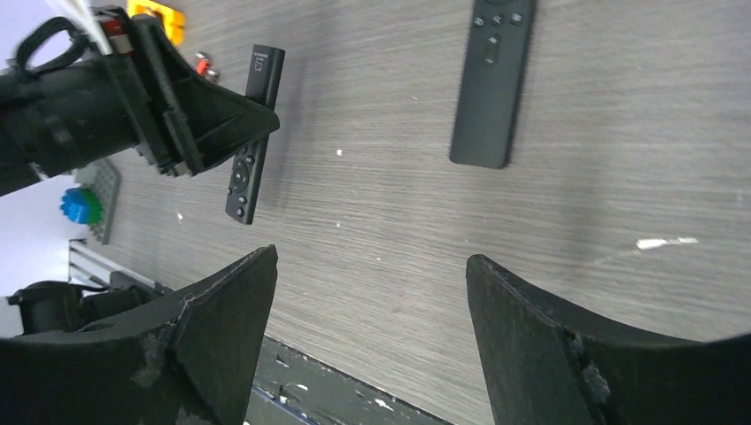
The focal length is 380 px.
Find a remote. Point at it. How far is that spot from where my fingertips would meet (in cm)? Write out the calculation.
Where the fingertips would meet: pixel (369, 257), depth: about 14.9 cm
Remote: pixel (483, 121), depth: about 24.4 cm
Forward = object depth - fingertip depth = 24.4 - 14.9 = 9.5 cm
Right of the fingertips: about 7.1 cm
Down from the fingertips: about -7.6 cm
Straight-line distance = sqrt(forward^2 + right^2 + down^2) = sqrt(9.5^2 + 7.1^2 + (-7.6)^2) = 14.1 cm
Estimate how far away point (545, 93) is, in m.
0.23
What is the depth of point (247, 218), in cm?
33.9
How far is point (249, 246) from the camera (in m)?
0.41
